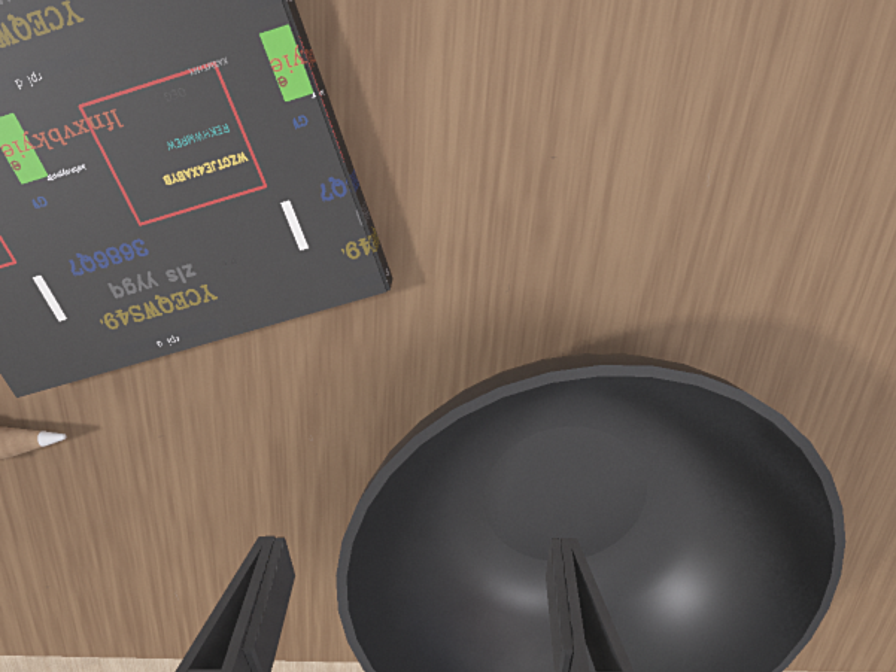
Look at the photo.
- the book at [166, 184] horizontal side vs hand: Left
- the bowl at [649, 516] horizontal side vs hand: Right
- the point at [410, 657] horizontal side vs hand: Left
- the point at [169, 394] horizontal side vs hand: Left
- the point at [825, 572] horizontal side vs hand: Right
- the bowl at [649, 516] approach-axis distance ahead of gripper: 7.9 cm
